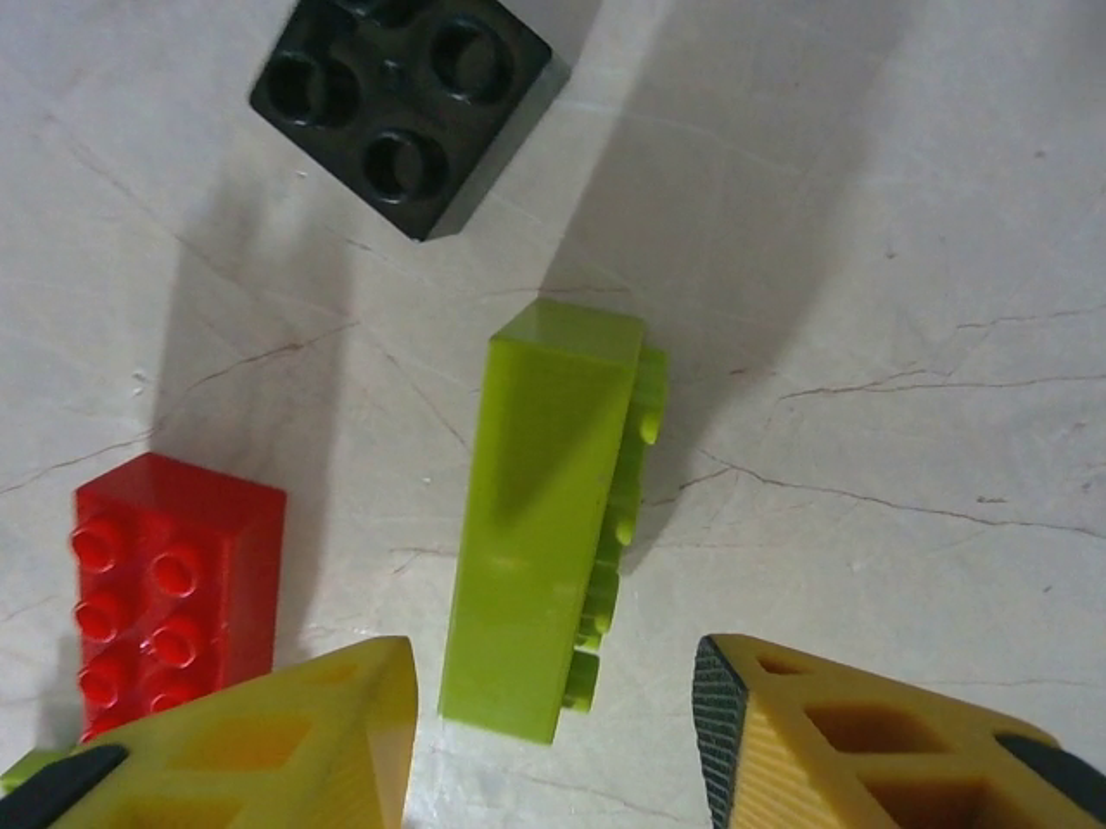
Suppose the lime brick at x=545, y=537 stays put and the red brick at x=175, y=579 gets nudged away from it. Seen from the camera, does the red brick at x=175, y=579 slide left or right? Answer: left
To slide the black square brick at x=401, y=104 away from the red brick at x=175, y=579, which way should I push it, left or right, from the camera's view? Answer: right
